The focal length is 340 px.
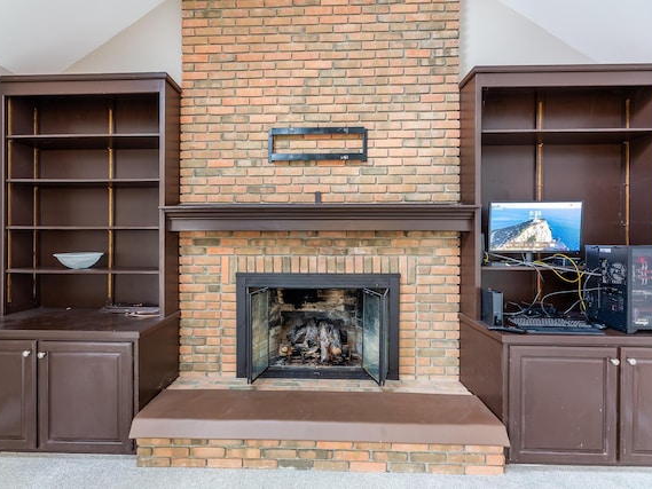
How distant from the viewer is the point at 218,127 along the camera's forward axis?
247cm

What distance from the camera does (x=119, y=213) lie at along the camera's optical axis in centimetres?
256

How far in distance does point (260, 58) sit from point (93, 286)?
2.13 metres

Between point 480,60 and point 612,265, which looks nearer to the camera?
point 612,265

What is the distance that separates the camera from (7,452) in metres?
1.96

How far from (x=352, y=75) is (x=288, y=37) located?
541 mm

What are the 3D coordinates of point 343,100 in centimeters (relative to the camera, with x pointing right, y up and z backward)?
(12, 105, -248)

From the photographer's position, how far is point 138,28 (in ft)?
8.32

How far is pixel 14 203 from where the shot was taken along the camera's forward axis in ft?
7.65

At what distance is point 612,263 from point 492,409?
1.11 metres

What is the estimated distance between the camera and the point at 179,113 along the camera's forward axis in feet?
8.04

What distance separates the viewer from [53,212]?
2551 millimetres

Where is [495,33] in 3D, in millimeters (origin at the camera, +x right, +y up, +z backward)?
(1243, 1551, -2555)

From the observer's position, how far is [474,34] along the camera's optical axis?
254cm

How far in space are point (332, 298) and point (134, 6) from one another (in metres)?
2.61

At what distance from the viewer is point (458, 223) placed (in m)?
2.25

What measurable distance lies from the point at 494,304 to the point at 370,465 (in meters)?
1.17

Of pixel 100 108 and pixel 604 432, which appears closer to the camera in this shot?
pixel 604 432

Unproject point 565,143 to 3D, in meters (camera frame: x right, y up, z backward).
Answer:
(1.74, 0.74, -2.56)

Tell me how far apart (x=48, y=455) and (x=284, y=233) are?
6.38 ft
